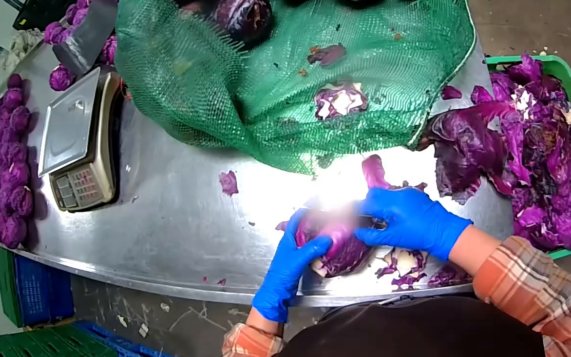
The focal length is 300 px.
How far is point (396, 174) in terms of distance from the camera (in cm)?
46.4

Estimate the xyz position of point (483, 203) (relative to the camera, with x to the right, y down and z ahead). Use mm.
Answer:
(328, 44, 421)

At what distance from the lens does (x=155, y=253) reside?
24.50 inches

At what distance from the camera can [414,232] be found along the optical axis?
1.055 ft

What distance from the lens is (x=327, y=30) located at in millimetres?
562

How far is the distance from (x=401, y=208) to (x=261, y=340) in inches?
9.64

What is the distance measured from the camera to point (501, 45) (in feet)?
3.484

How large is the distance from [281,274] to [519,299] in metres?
0.302

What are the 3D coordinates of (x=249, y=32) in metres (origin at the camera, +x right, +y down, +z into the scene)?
(-0.086, -0.290, 0.555)

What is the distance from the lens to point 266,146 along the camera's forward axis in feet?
1.609

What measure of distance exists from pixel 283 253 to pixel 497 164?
1.200 ft

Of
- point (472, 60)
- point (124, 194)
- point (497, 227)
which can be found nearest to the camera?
point (497, 227)

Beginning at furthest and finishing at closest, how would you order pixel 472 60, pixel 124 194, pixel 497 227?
pixel 124 194 > pixel 472 60 > pixel 497 227

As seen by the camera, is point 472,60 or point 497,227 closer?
point 497,227

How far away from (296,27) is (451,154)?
0.393m

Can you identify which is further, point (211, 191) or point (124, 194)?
point (124, 194)

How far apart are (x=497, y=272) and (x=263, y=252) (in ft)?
1.293

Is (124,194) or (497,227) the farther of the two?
(124,194)

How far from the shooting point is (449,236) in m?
0.303

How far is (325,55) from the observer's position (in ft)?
1.806

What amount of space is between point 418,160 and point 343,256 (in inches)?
8.21

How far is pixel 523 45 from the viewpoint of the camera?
3.373ft

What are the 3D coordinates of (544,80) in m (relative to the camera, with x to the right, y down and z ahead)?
(0.711, -0.288, 0.578)
